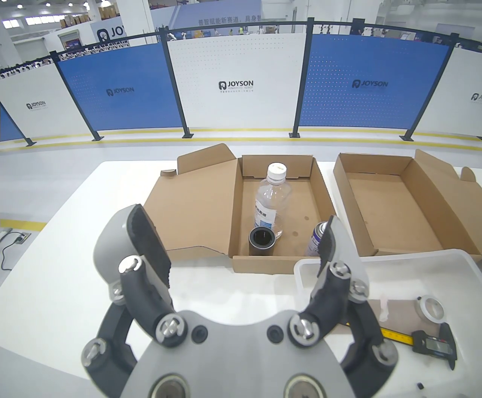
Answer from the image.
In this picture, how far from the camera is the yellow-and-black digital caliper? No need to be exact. 25 centimetres
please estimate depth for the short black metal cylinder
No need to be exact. 35 centimetres
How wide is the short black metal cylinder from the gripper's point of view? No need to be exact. 5 centimetres
